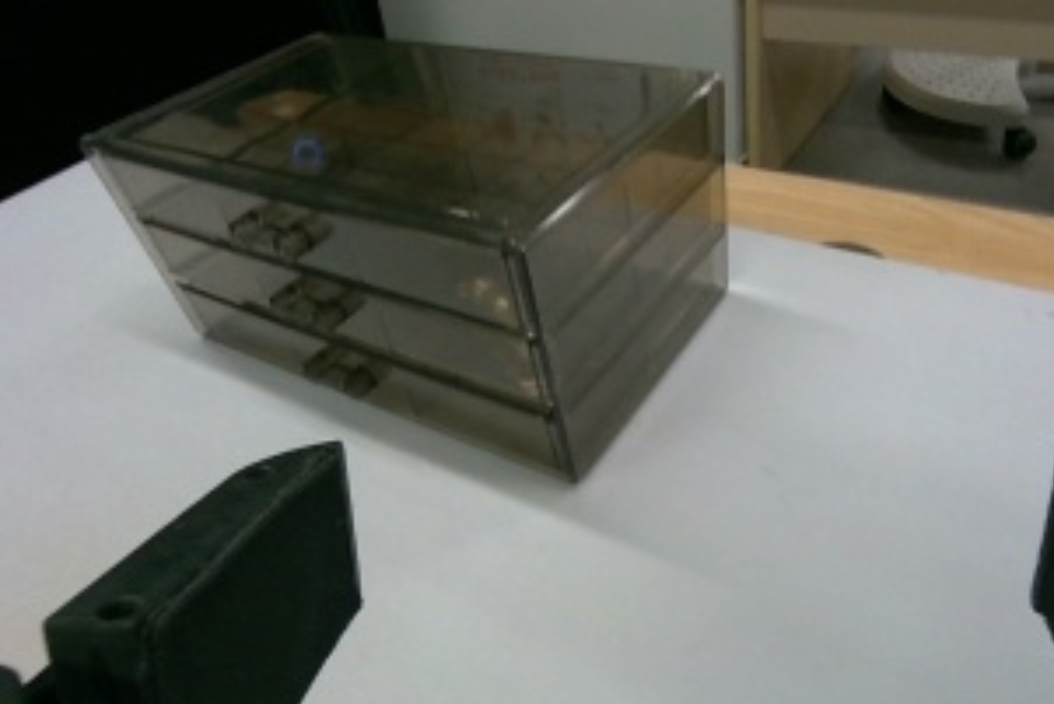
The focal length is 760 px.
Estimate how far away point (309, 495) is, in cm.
8.2
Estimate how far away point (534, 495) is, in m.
0.29
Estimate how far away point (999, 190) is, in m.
1.50
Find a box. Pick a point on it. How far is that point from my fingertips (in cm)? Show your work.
Where the fingertips would meet: at (689, 464), depth: about 11.2 cm
Box: at (425, 218), depth: about 23.3 cm
Forward = object depth - fingertip depth = 23.3 - 11.2 = 12.1 cm
Right of the fingertips: about -7.1 cm
Down from the fingertips: about -6.8 cm
Distance = sqrt(forward^2 + right^2 + down^2) = sqrt(12.1^2 + (-7.1)^2 + (-6.8)^2) = 15.6 cm
